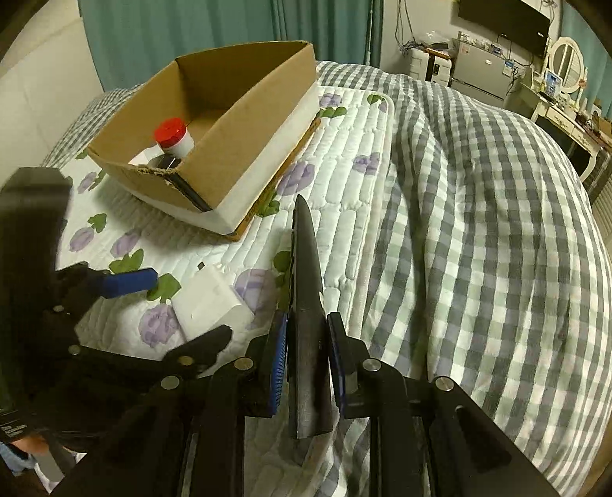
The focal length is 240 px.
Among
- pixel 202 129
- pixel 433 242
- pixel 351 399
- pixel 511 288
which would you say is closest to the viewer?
pixel 351 399

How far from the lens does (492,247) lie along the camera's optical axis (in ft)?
0.421

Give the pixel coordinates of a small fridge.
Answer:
(480,70)

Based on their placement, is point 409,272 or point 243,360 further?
point 409,272

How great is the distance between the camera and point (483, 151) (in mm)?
162

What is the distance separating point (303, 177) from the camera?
0.742 ft

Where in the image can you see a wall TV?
(504, 20)

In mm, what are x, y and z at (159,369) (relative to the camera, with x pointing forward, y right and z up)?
(90, -70, -57)

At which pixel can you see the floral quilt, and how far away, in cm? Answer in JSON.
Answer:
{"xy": [346, 179], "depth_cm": 21.3}

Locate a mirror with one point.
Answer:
(566, 61)

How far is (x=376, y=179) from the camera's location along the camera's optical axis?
0.208 metres

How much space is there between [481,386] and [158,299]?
0.849 feet

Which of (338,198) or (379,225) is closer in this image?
(379,225)

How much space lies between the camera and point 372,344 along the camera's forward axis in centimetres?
13.4

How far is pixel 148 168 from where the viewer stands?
0.447ft

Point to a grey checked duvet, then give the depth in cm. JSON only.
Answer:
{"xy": [483, 226], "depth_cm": 13.9}

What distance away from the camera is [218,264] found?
20.4 cm

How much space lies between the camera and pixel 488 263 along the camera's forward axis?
0.411 feet

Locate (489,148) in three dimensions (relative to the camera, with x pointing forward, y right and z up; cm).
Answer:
(15.7, 16.4, 9.1)

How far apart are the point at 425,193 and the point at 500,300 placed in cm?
10.0

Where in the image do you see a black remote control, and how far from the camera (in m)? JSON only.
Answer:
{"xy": [307, 289], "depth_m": 0.126}

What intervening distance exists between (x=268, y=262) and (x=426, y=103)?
307mm

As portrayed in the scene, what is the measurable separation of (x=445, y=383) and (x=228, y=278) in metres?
0.171
